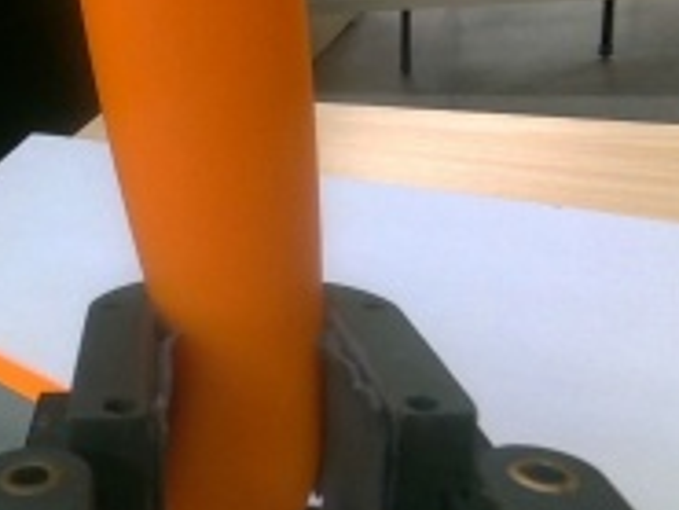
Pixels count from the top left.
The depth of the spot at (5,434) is 33.5 centimeters.
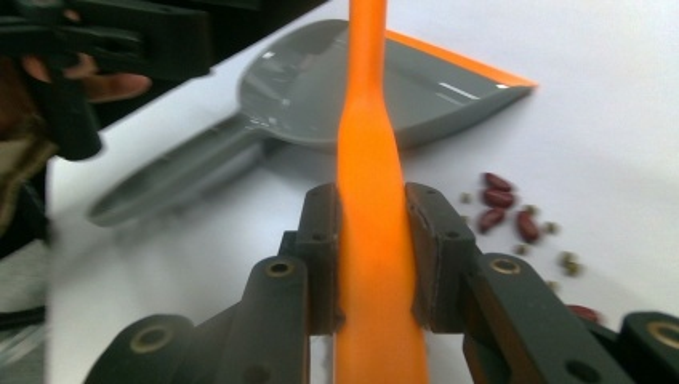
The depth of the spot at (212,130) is 21.1 centimeters.
